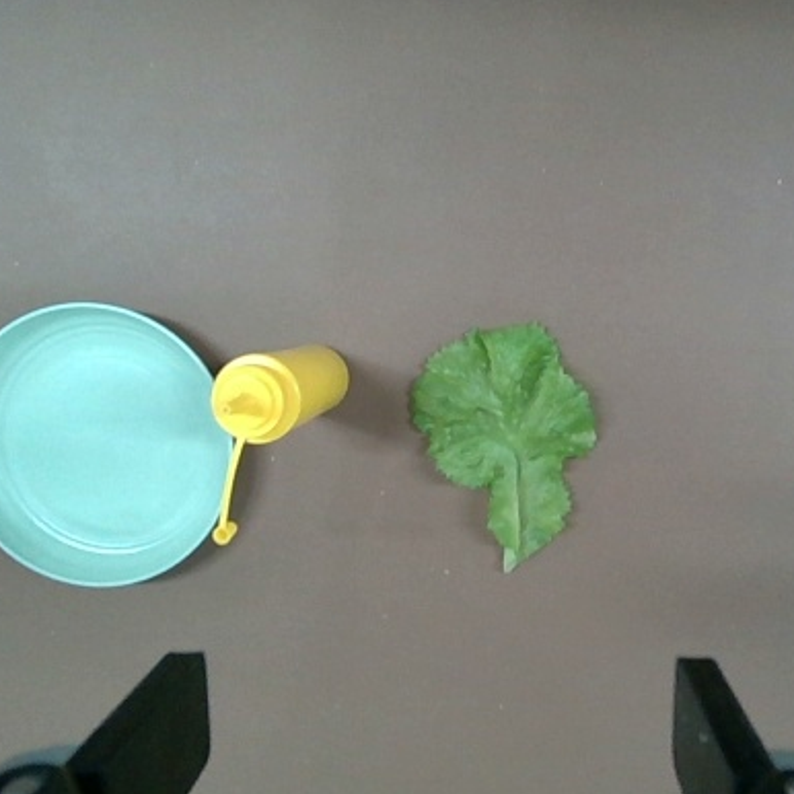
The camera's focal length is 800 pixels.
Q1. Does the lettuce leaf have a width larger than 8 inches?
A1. no

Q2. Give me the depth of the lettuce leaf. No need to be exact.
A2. 21 inches

